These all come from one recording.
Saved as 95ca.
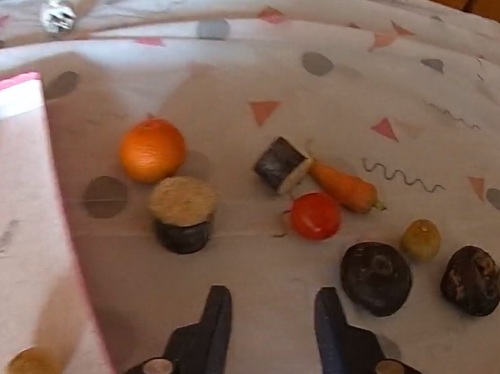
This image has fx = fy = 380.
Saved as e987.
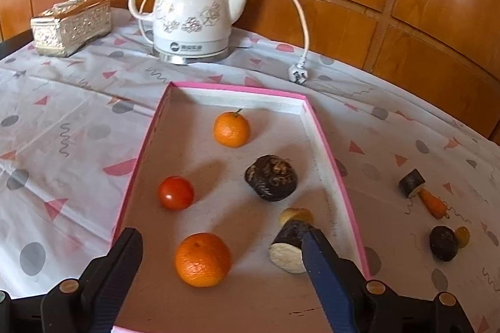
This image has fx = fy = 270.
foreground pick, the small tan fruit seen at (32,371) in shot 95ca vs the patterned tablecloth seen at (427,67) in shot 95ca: small tan fruit
